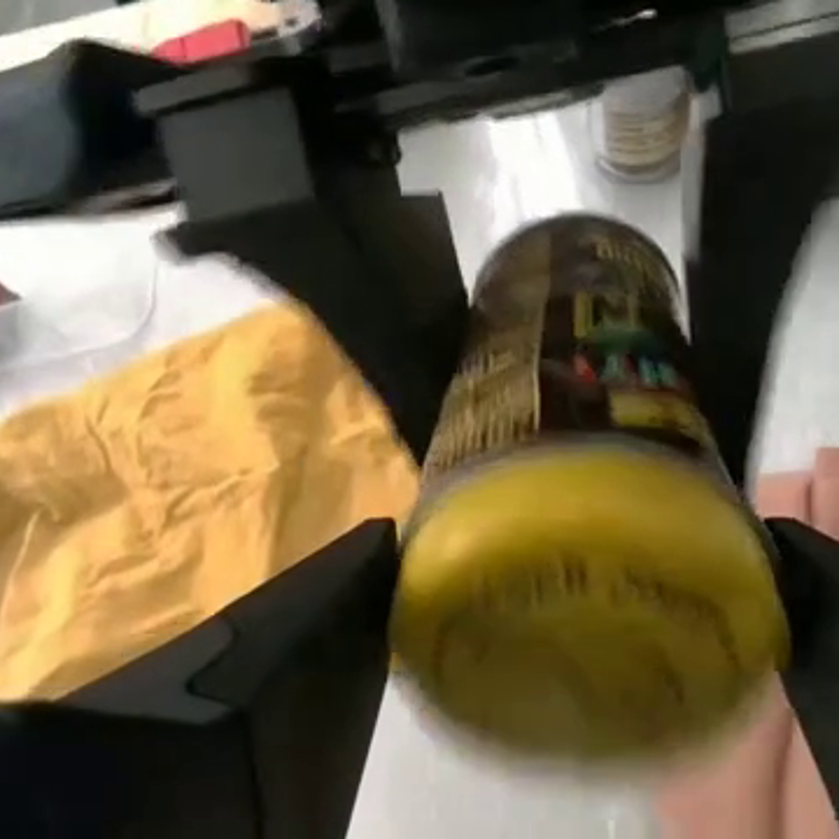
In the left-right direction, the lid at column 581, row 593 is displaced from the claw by 0.003 m to the left.
